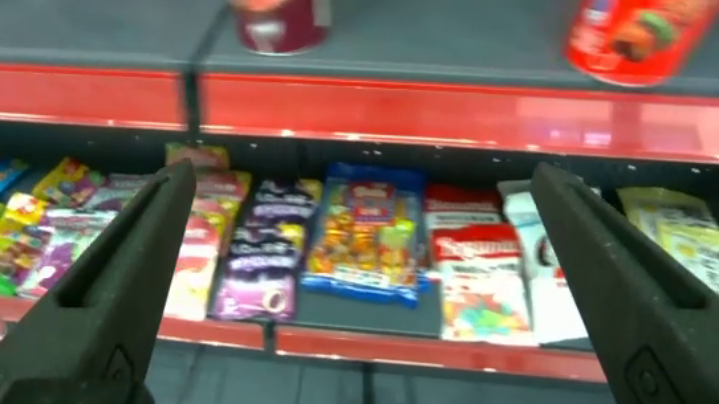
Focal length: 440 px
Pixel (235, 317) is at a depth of 59 centimetres.
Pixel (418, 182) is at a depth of 72 centimetres.
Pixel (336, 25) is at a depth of 32 centimetres.
